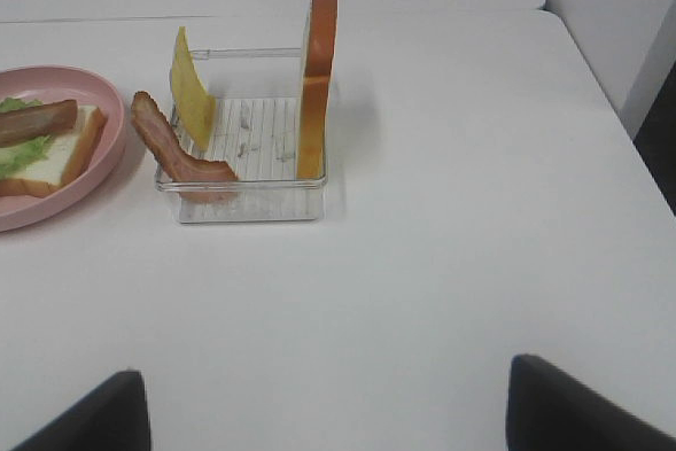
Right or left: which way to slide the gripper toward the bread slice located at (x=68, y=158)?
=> In the photo, the bread slice located at (x=68, y=158) is found to the left of the gripper.
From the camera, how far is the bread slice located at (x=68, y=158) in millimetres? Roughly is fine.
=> The bread slice located at (x=68, y=158) has a depth from the camera of 494 mm.
